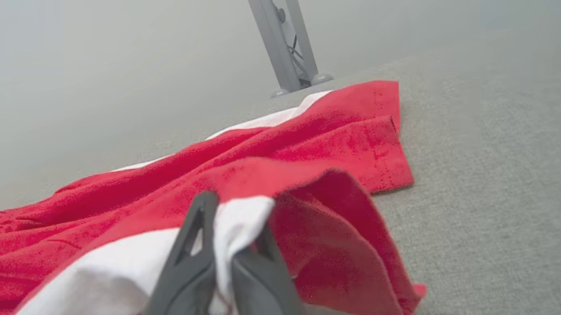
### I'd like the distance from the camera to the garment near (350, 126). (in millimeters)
281

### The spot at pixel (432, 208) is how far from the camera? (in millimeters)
232

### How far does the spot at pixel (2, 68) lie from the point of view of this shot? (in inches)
25.6

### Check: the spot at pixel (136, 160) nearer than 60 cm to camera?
Yep

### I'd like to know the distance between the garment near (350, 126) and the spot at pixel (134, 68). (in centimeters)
50.5

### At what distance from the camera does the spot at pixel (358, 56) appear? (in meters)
0.681

